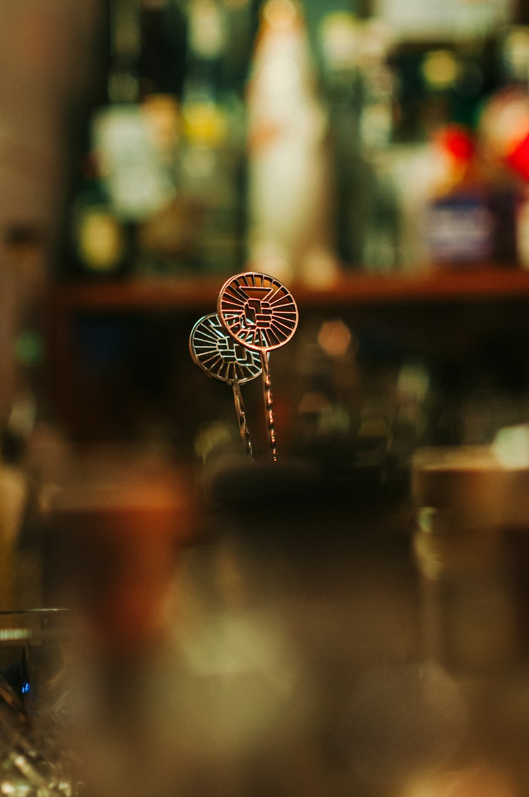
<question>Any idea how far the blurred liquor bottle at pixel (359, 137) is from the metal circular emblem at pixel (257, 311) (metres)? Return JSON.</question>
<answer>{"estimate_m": 0.889}</answer>
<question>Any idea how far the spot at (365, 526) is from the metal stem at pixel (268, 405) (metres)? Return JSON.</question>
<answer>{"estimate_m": 0.636}</answer>
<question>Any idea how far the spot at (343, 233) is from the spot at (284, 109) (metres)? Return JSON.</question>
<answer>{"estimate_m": 0.145}</answer>
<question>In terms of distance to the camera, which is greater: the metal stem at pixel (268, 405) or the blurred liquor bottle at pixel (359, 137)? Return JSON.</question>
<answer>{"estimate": "blurred liquor bottle"}</answer>
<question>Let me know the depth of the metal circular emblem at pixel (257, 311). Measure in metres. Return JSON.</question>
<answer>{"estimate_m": 0.360}</answer>
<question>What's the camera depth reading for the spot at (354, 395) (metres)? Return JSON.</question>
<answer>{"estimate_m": 1.122}</answer>
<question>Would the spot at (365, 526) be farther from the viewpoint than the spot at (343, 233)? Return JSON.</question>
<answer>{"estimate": false}</answer>
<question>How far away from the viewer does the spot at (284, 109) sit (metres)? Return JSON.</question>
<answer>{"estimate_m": 1.112}</answer>
